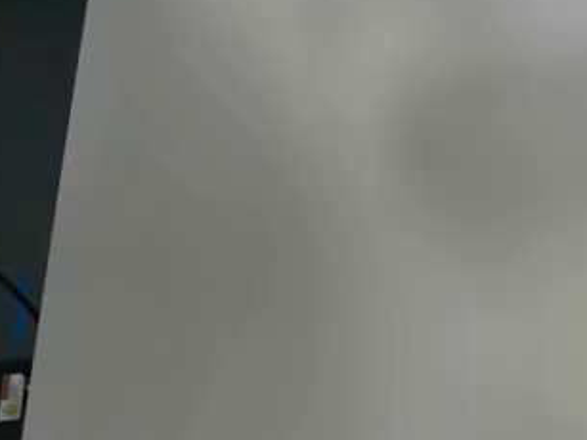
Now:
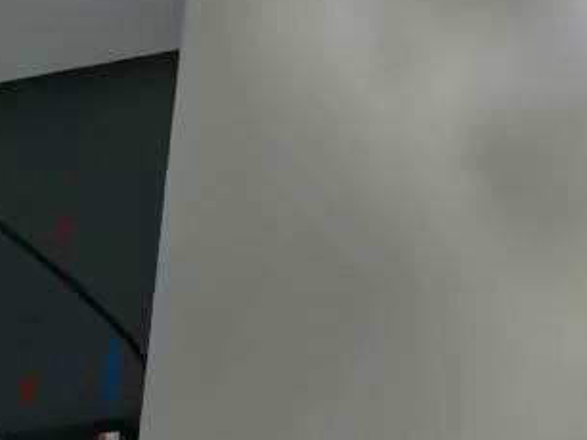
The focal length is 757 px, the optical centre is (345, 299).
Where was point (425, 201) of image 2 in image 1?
[343, 173]
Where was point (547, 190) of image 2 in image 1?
[470, 169]
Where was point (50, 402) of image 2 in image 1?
out of view
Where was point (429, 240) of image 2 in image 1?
[344, 216]
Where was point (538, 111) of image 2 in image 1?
[467, 82]
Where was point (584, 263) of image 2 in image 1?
[500, 251]
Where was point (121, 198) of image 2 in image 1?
[32, 118]
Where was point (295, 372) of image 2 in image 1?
[194, 354]
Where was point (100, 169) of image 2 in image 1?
[10, 85]
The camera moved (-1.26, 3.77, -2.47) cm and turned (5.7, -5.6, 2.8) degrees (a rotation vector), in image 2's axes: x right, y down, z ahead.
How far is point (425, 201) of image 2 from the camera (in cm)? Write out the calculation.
Same point in image 1: (343, 173)
Lens distortion: small
With the camera's turn undone = (343, 173) rotated by (-5.7, 5.6, -2.8) degrees = (413, 247)
Disparity in y = 247 - 201 = 46 px
Pixels from centre = 247 - 299 = -52 px
Depth = (focal length · move down - pixels from centre · move ahead) / disparity = (757 · 3.77 - (-52) · (-2.47)) / 46 = (2853.89 - 128.44) / 46 = 2725.45 / 46 = 59.2 cm
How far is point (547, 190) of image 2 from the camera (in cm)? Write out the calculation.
Same point in image 1: (470, 169)
Lens distortion: small
With the camera's turn undone = (470, 169) rotated by (-5.7, 5.6, -2.8) degrees = (541, 236)
Disparity in y = 236 - 190 = 46 px
Pixels from centre = 236 - 299 = -63 px
Depth = (focal length · move down - pixels from centre · move ahead) / disparity = (757 · 3.77 - (-63) · (-2.47)) / 46 = (2853.89 - 155.61) / 46 = 2698.28 / 46 = 58.7 cm
